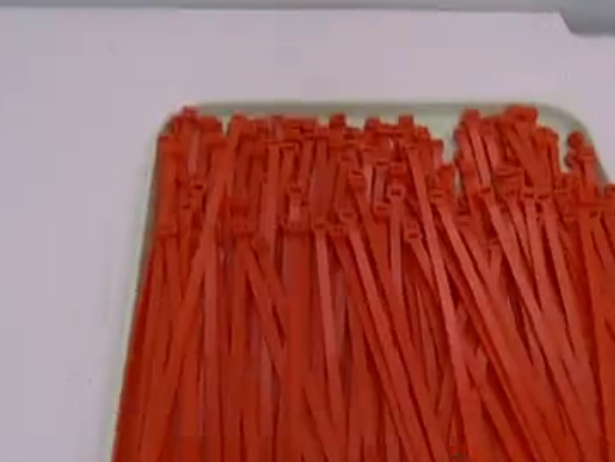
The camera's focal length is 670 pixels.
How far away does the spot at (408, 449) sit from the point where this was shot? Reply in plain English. It's roughly 27.2 centimeters from the lens.
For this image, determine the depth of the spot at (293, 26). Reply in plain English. The spot at (293, 26) sits about 50.2 centimeters away.
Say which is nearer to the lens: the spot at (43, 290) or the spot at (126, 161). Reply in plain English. The spot at (43, 290), I think.
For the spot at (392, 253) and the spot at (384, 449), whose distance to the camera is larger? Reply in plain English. The spot at (392, 253) is the farther one.
